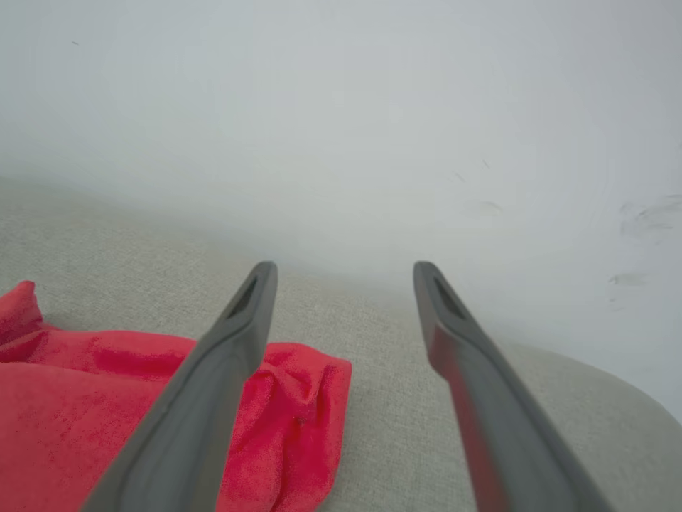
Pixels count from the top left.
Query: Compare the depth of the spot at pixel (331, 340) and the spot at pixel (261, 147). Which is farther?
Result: The spot at pixel (261, 147)
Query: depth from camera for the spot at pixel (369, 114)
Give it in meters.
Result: 0.443 meters
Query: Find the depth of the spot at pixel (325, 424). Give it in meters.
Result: 0.196 meters
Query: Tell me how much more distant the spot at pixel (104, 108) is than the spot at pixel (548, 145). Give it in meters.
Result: 0.146 meters
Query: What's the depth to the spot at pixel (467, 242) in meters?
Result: 0.493 meters
